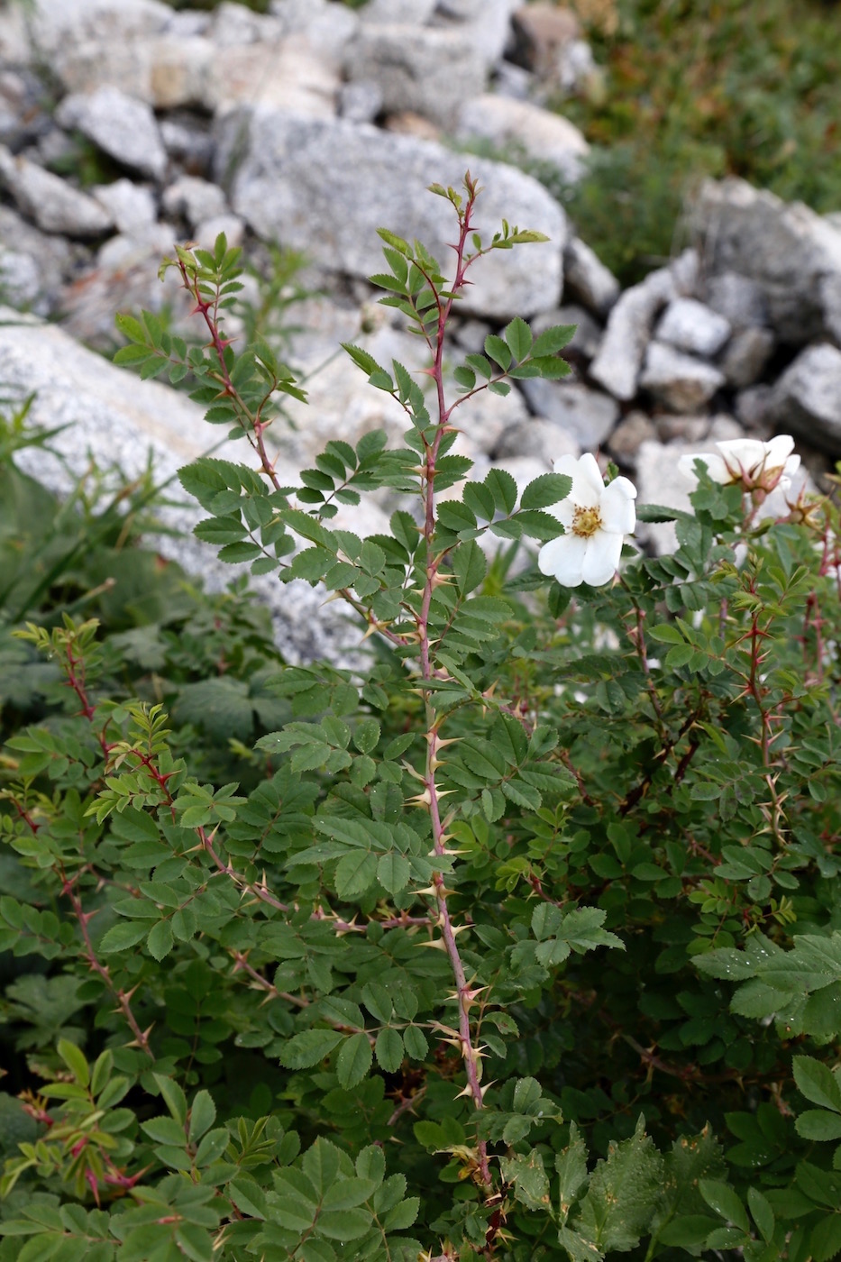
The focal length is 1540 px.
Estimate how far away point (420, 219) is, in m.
1.890
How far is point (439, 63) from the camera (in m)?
2.171
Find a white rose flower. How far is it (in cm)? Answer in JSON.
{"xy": [589, 525], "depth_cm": 54.5}
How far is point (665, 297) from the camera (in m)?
1.960
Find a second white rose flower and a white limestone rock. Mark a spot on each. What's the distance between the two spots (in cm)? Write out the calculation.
Second white rose flower: pixel (748, 463), depth ≈ 60.0 cm
White limestone rock: pixel (379, 191), depth ≈ 189.1 cm
Offset across the image ≈ 50.7 cm
Depth offset = 189.1 - 60.0 = 129.1 cm
Distance = sqrt(offset across the image^2 + depth offset^2) = sqrt(50.7^2 + 129.1^2) = 138.7 cm
